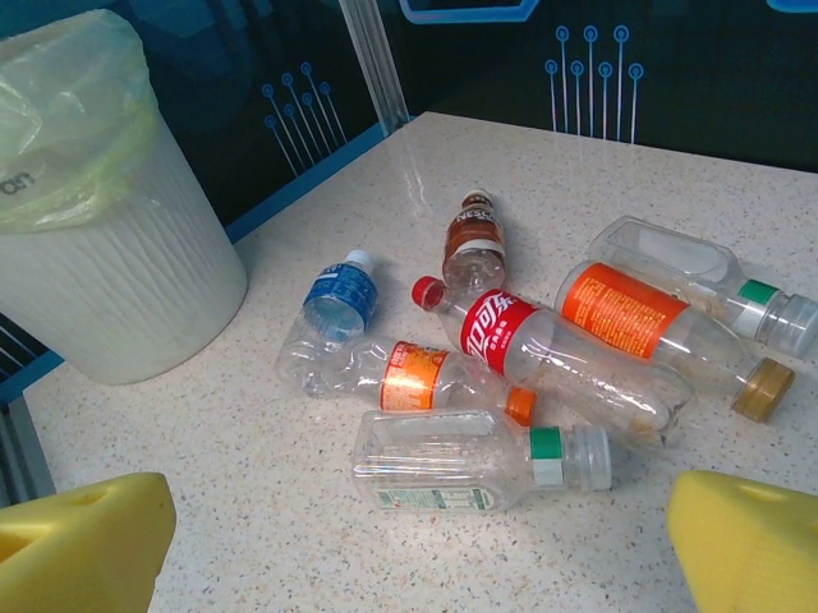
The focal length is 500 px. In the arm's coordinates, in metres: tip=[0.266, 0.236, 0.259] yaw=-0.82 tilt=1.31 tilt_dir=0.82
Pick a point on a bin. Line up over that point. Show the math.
Bin: at (116, 268)
Going straight down, the gripper lands: below the picture
Error right in the picture ≈ -0.304 m
Error up in the picture ≈ 0.313 m
Picture right, in the arm's axes = (cos(yaw), sin(yaw)) = (cos(-0.82), sin(-0.82)) = (0.682, -0.731)
Picture up, in the arm's axes = (-sin(yaw), cos(yaw)) = (0.731, 0.682)
Move = error right × picture right + error up × picture up = -0.304 × (0.682, -0.731) + 0.313 × (0.731, 0.682) = (0.021, 0.436) m
Target = tip + move = (0.266, 0.236) + (0.021, 0.436) = (0.287, 0.672) m
Distance to move = √(0.021² + 0.436²) = 0.437 m
Lined up before moving (within 0.02 m)? 0.437 ≥ 0.02, so no
